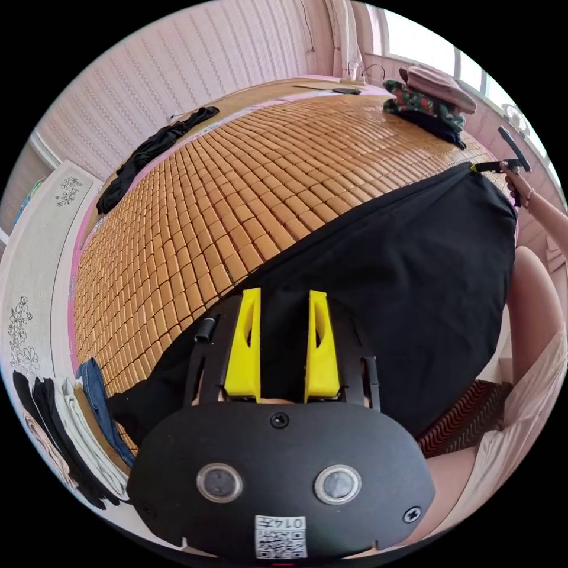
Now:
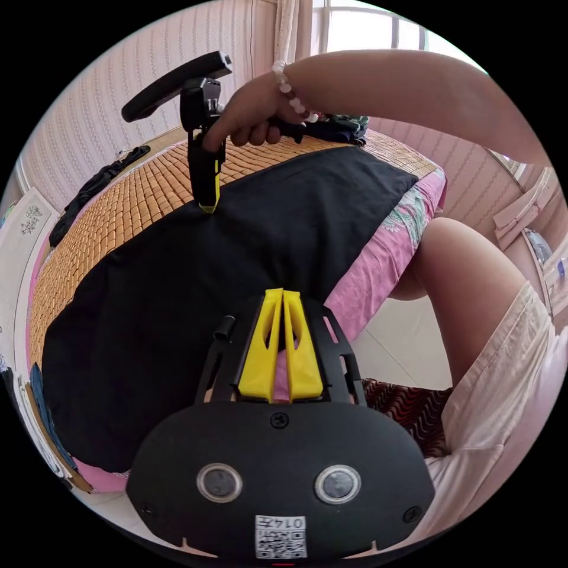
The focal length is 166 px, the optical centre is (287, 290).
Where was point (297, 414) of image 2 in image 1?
on the gripper
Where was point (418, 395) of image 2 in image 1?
[487, 386]
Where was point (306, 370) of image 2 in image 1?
moved
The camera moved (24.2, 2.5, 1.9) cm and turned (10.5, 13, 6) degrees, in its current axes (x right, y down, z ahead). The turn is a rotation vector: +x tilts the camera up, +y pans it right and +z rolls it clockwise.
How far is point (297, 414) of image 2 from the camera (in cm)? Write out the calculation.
In image 1: it moves with the camera, so can't triangulate
Depth ≈ 4.8 cm
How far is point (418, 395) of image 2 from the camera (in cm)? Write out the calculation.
In image 1: (487, 386)
Lens distortion: too large to triangulate
Depth ≈ 24.5 cm
